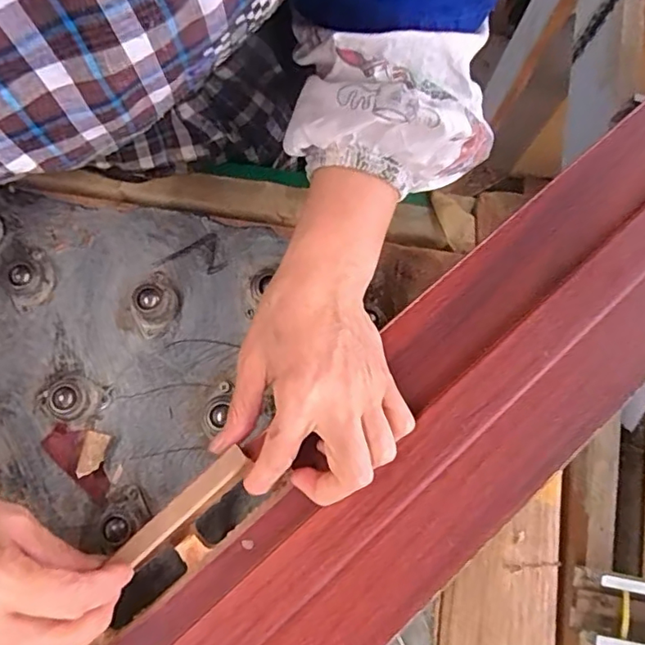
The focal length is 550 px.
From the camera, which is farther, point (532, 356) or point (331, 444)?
point (532, 356)

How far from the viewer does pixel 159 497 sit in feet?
1.140

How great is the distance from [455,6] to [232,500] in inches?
12.26

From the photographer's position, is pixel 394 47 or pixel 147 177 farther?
pixel 147 177

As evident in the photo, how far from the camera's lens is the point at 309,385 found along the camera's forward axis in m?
0.275

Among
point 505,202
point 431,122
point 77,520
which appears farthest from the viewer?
point 505,202

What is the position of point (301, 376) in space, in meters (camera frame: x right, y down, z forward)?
(-0.010, 0.027, 0.277)

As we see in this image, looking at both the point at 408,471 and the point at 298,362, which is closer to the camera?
the point at 298,362

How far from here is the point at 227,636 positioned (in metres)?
0.287

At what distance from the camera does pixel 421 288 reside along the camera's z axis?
38.1cm

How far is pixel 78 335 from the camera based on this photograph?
0.372m

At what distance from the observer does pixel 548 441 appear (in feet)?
1.077

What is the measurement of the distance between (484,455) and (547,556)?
0.085 metres

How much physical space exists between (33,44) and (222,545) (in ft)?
0.831

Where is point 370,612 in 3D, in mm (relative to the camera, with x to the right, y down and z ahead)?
(26, 159, 302)

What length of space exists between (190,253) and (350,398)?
0.172m

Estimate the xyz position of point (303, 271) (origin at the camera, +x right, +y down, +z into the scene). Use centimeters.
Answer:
(-1.0, -2.8, 30.0)

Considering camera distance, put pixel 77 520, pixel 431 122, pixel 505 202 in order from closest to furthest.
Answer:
pixel 431 122
pixel 77 520
pixel 505 202

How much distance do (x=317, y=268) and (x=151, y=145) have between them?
17.1 centimetres

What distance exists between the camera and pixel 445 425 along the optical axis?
0.319 meters

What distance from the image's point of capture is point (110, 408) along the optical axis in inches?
14.17

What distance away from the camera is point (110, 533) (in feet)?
1.075

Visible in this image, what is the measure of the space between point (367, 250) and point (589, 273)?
0.142m
